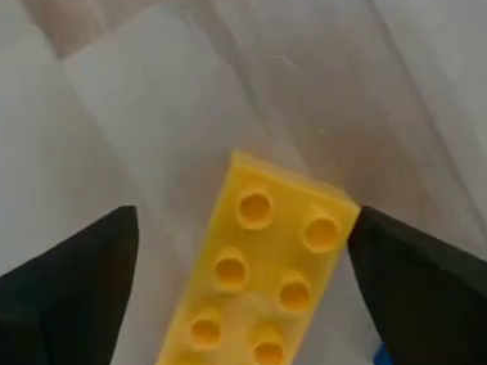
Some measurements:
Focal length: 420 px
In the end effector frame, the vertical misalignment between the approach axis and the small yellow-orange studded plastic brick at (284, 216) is 7 mm up.
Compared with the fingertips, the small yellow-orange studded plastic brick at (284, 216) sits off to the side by 8 mm right.
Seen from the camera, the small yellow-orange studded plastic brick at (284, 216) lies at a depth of 98 mm.
